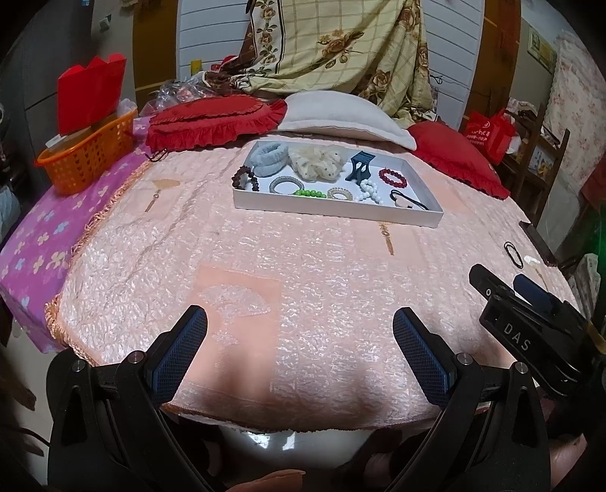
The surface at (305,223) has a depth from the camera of 32.2 cm.
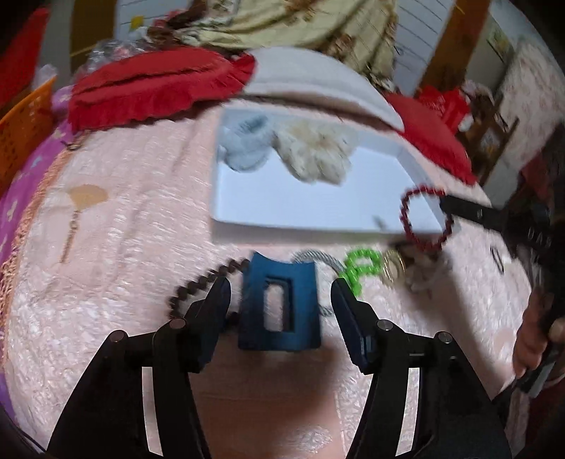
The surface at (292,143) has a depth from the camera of 24.5 cm.
